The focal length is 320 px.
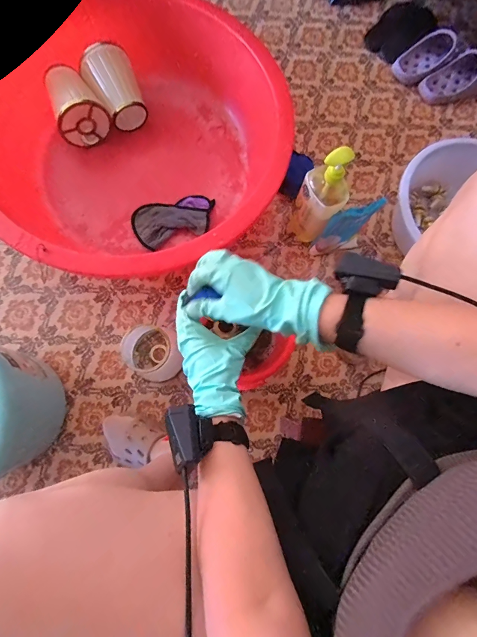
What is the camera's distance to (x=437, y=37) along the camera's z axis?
3.177ft

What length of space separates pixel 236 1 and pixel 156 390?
1225 millimetres

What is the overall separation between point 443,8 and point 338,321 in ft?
4.72

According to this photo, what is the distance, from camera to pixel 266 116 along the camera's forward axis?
0.78 meters

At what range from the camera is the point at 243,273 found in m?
0.39

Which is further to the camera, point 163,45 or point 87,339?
point 163,45

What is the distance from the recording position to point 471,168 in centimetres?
81.3

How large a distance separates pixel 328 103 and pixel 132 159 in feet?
1.95

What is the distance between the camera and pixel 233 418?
38.8cm

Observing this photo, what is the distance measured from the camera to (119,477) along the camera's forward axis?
17.19 inches

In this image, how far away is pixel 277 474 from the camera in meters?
0.46

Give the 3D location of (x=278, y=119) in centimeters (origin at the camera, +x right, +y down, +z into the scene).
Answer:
(9.4, -46.5, 75.3)

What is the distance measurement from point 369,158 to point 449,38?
0.45 metres

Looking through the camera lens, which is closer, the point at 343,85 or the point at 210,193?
the point at 210,193

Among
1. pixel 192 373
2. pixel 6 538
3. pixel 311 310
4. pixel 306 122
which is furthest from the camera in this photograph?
pixel 306 122

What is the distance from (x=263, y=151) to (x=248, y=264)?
0.53 meters

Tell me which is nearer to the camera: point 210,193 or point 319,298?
point 319,298

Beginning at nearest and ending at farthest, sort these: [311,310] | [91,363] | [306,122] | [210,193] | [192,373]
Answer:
[311,310] < [192,373] < [91,363] < [210,193] < [306,122]

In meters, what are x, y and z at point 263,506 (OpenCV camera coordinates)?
(0.026, 0.195, 0.334)

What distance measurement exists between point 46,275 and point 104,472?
0.56m

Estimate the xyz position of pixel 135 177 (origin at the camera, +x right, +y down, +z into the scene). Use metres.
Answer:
(-0.277, -0.377, 0.865)

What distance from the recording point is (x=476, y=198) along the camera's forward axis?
0.38 metres

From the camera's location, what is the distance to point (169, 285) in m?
0.79
